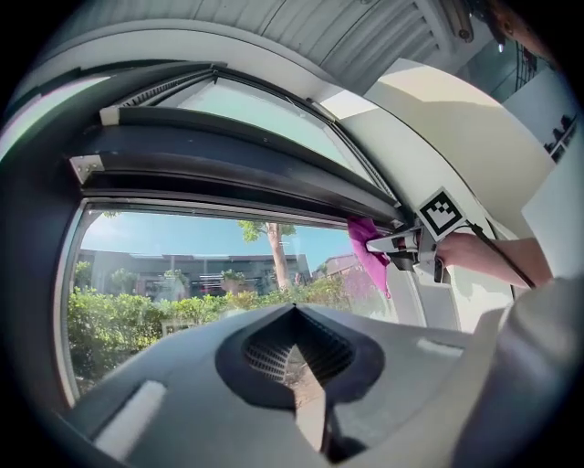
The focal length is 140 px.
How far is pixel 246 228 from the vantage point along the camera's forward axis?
0.242 m

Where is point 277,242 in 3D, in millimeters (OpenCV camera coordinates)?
(-35, 13, 273)

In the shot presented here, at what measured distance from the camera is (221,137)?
0.159m

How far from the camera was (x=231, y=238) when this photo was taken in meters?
0.222

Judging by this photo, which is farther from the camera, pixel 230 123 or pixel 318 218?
pixel 318 218

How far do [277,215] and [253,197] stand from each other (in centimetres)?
5.9

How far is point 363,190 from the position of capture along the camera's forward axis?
1.191 feet

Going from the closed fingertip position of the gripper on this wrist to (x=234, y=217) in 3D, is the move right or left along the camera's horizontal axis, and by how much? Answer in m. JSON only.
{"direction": "left", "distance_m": 0.112}

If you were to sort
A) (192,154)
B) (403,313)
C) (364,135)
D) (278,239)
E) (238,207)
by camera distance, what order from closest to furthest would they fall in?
(192,154), (238,207), (278,239), (403,313), (364,135)

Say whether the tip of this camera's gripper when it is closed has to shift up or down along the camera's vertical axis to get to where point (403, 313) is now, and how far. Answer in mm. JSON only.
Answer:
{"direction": "down", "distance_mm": 269}

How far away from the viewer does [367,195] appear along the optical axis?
1.207ft

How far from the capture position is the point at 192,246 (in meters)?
0.182

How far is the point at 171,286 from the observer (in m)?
0.147

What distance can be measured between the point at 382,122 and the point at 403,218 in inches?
23.14

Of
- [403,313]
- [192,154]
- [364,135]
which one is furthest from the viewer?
[364,135]

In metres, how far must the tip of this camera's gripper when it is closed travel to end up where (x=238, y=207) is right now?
0.171

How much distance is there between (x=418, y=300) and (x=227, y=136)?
77.5 centimetres

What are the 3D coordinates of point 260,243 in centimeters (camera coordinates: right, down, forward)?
(-6.5, 1.3, 25.2)

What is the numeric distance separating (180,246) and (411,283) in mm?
737

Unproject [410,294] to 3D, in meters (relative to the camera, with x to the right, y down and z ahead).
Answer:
(0.476, 0.243, 0.452)

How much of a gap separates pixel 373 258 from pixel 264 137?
30.9 cm

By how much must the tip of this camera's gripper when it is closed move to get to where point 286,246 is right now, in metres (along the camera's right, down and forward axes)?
(-0.028, -0.033, 0.172)

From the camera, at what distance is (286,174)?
0.692 ft

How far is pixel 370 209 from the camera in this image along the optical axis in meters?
0.366

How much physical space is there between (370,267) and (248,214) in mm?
269

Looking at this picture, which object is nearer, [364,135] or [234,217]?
[234,217]

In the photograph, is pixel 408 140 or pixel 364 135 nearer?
pixel 408 140
